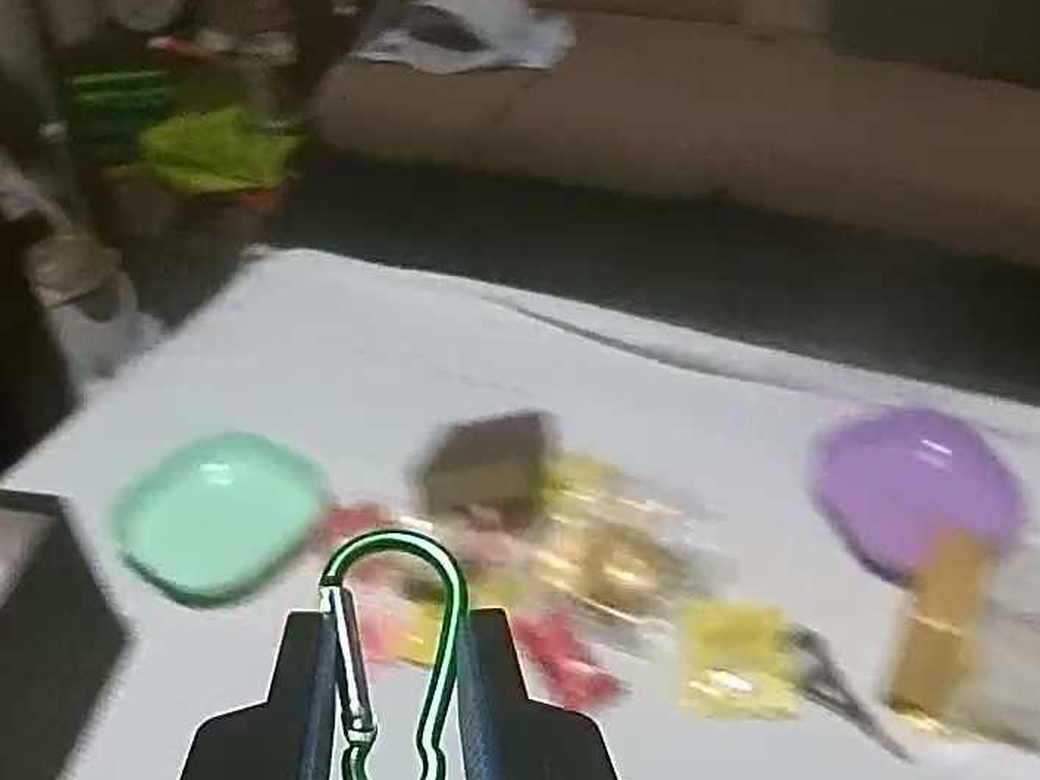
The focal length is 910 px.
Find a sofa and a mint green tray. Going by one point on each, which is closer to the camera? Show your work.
Sofa: at (854, 125), depth ≈ 101.3 cm
Mint green tray: at (222, 514), depth ≈ 58.6 cm
Compare the depths: 58.6 < 101.3
Closer to the camera: mint green tray
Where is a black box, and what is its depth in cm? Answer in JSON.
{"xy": [68, 580], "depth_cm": 44.7}
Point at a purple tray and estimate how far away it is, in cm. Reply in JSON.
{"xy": [920, 485], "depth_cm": 50.3}
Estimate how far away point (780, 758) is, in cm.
39.1
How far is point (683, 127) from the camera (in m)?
1.089
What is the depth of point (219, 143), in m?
1.560
